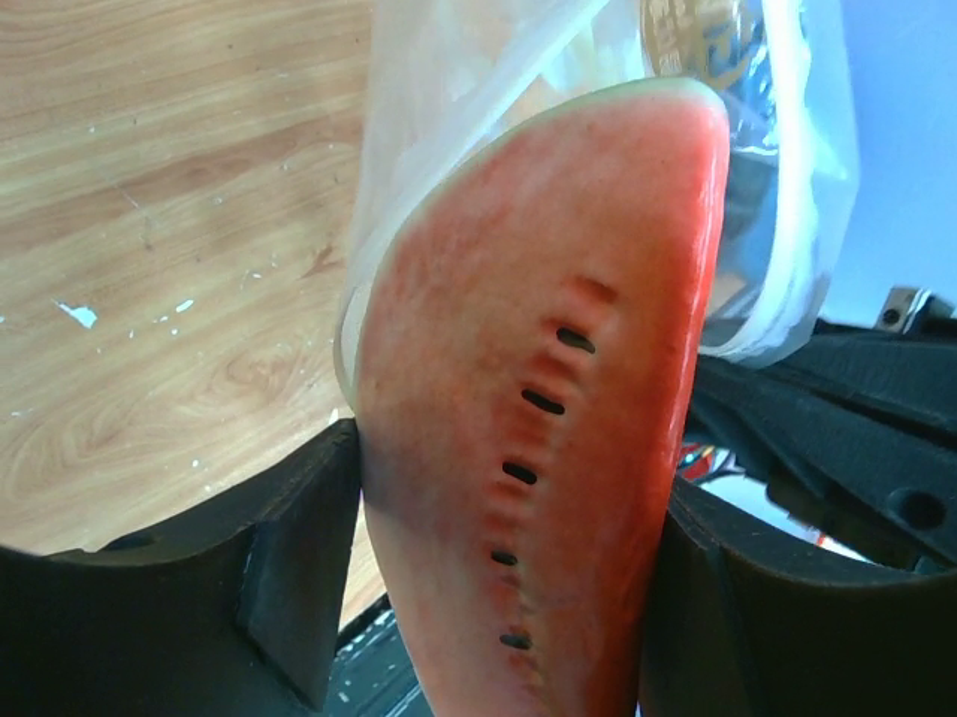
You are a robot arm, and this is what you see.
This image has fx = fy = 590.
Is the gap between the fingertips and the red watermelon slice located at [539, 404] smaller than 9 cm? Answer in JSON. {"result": true}
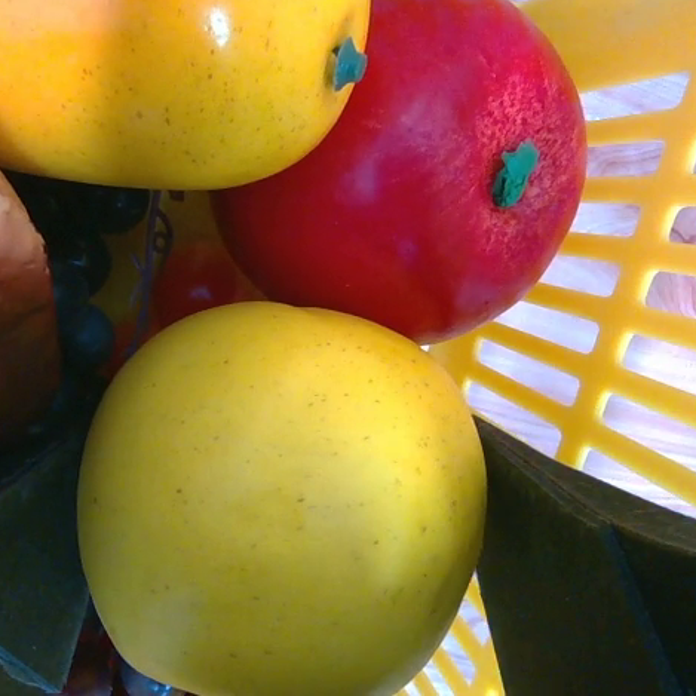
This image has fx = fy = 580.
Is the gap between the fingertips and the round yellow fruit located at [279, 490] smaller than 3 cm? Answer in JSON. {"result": false}
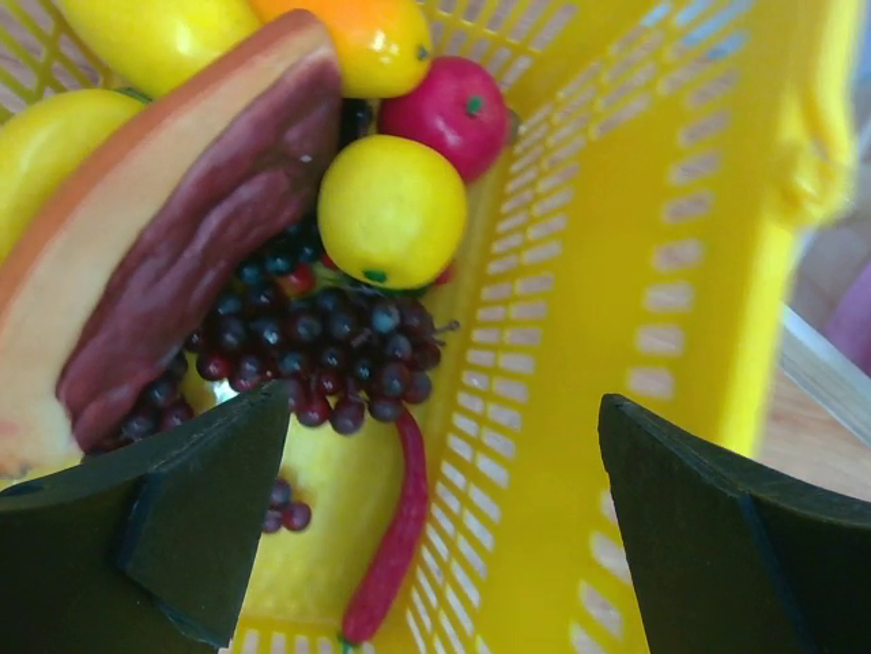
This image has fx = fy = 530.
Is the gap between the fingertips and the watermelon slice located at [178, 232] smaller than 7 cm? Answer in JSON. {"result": false}
